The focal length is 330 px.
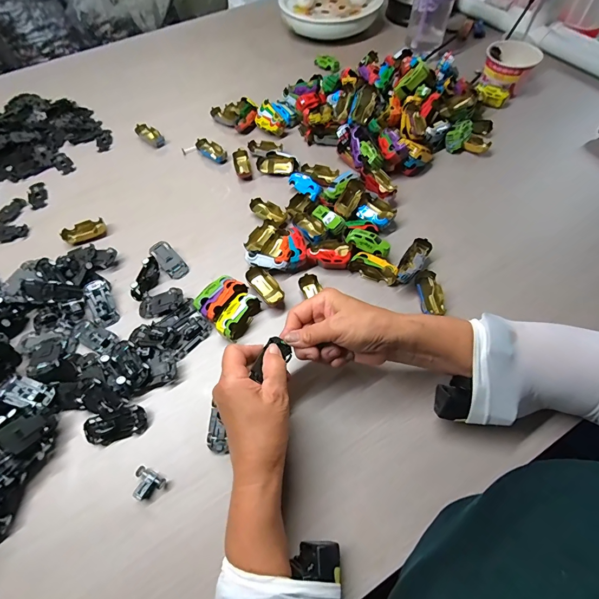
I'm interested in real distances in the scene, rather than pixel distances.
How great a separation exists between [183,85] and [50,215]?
433 mm

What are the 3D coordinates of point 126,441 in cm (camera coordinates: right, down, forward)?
(-19.7, 16.2, 37.0)

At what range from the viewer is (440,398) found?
0.35 metres

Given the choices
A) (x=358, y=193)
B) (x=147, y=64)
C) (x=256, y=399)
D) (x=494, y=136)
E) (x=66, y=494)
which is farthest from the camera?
(x=147, y=64)

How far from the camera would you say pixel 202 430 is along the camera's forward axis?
37.8 cm

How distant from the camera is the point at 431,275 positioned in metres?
0.45

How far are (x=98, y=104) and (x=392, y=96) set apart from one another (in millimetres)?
619

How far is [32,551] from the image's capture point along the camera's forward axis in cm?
32.4

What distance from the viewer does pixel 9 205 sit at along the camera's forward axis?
55.6 centimetres

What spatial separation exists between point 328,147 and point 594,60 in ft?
1.81

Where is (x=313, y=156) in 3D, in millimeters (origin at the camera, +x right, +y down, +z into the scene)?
(27, -274, 627)

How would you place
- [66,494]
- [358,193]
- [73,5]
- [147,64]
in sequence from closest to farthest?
[66,494] → [358,193] → [147,64] → [73,5]

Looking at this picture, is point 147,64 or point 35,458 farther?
point 147,64

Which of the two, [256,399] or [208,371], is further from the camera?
[208,371]

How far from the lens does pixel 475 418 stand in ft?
1.08

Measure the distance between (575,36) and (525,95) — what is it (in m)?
0.16

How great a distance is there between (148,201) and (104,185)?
0.309ft

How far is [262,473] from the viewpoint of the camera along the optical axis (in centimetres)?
27.3

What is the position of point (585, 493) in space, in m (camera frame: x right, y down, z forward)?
(0.187, 0.126, 0.213)

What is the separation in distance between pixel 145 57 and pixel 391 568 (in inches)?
44.52

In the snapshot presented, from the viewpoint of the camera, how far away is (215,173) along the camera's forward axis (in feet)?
1.95

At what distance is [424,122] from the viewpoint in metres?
0.57
